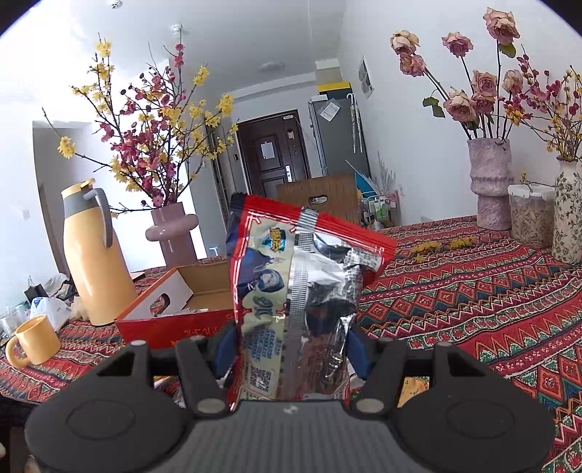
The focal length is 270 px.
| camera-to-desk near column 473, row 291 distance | 13.2 inches |
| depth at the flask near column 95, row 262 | 17.8 inches |
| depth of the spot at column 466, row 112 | 15.9 inches |
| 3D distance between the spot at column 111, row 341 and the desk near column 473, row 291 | 24.0 inches |
